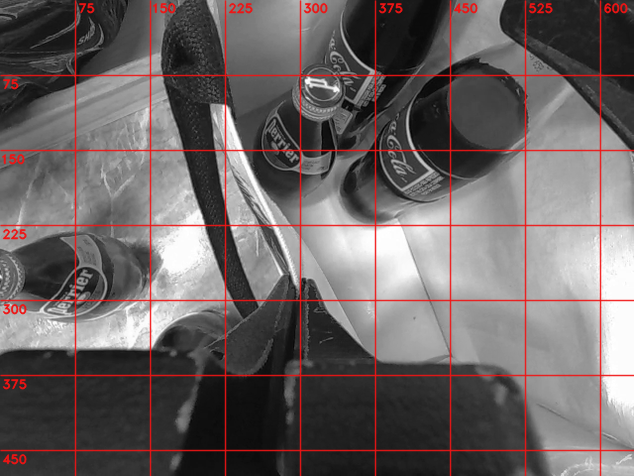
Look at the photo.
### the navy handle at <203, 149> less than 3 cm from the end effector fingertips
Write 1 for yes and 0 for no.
0

